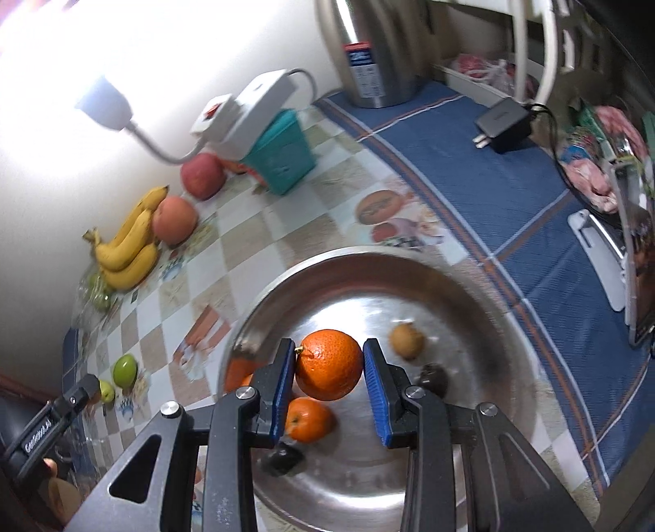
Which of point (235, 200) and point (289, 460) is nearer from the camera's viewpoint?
point (289, 460)

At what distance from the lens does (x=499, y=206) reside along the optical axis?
19.7 cm

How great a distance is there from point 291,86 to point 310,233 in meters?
0.171

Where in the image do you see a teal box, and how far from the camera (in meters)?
[283, 160], 0.257 meters

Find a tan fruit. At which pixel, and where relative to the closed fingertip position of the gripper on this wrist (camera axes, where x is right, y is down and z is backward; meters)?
[405, 340], offset (0.054, 0.004, -0.035)

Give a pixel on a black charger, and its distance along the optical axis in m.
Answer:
(504,123), 0.184 m

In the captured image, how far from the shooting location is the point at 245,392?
7.7 centimetres

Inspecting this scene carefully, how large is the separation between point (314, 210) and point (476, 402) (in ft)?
0.791

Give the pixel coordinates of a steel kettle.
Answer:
[381,49]

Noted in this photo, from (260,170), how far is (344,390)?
0.242 m

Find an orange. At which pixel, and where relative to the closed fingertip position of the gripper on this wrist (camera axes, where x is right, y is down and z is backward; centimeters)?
[330,373], offset (0.1, 0.5, 2.2)

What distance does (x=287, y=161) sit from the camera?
0.860 feet

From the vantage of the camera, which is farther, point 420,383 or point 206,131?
point 206,131

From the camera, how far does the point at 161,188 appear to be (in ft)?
1.071

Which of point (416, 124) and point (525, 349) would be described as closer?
point (525, 349)

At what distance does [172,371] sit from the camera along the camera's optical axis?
0.834 feet

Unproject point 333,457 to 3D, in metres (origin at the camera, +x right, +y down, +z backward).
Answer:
(0.005, 0.143, -0.167)

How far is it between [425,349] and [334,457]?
0.377 ft

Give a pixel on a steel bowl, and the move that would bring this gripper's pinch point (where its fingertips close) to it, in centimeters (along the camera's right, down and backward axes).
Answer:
(369,254), offset (3.2, -5.7, -6.0)

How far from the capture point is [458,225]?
206 millimetres

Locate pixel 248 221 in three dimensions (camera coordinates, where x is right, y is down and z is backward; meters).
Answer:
(-0.097, -0.075, -0.297)

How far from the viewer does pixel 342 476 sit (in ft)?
0.518

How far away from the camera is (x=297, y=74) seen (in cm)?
32.1
